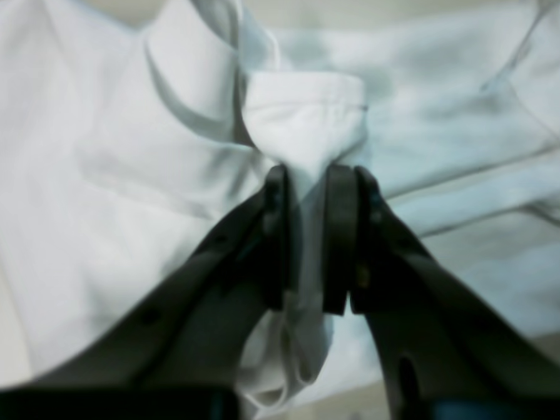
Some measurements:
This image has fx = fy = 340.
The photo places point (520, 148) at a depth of 15.7 centimetres.
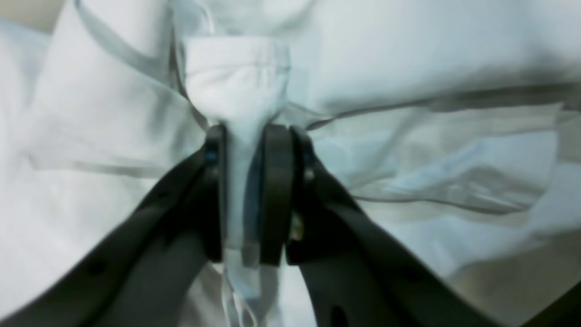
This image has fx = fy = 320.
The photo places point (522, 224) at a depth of 17.9 centimetres.
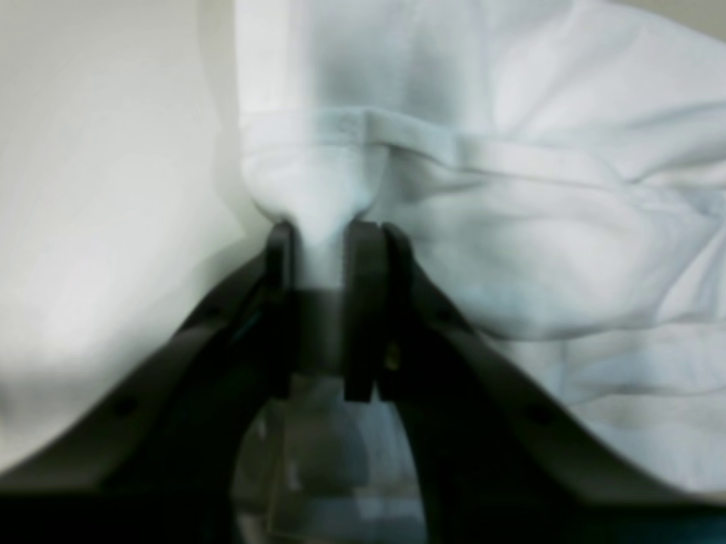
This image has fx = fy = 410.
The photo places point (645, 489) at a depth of 5.2 centimetres.
